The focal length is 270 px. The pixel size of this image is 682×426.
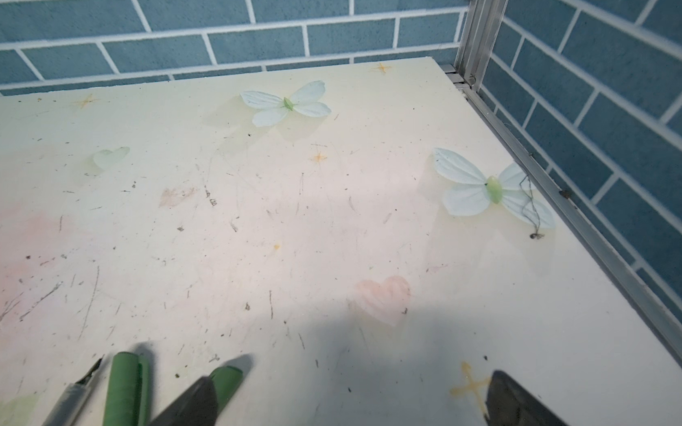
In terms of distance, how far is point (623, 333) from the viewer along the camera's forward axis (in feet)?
0.54

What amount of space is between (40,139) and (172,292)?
0.904 feet

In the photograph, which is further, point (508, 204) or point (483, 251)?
point (508, 204)

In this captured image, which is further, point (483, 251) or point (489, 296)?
point (483, 251)

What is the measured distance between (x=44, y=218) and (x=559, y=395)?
1.280ft

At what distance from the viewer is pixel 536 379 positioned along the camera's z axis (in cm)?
14.7

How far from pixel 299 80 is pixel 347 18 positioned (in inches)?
3.59

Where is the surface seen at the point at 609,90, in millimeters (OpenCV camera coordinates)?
(242, -103, 250)

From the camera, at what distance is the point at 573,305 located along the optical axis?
0.17 meters

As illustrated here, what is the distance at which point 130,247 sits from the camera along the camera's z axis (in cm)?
21.2

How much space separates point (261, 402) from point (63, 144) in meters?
0.34

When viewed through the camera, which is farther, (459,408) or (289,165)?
(289,165)

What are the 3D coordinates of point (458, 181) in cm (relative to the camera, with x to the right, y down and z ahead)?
(10.7, -2.6, 25.1)

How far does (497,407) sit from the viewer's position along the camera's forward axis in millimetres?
84

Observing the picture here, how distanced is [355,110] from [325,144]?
72 millimetres

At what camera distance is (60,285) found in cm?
19.2

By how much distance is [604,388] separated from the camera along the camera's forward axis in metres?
0.14

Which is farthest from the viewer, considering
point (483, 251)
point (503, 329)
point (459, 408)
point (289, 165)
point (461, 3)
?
point (461, 3)

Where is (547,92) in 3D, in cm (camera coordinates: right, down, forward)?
(23.5, -12.7, 31.6)

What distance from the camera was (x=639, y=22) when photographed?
223mm

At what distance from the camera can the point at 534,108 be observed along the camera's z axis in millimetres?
336

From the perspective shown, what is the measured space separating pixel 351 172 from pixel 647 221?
0.823ft

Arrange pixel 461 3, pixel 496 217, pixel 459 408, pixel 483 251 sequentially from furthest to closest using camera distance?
pixel 461 3
pixel 496 217
pixel 483 251
pixel 459 408
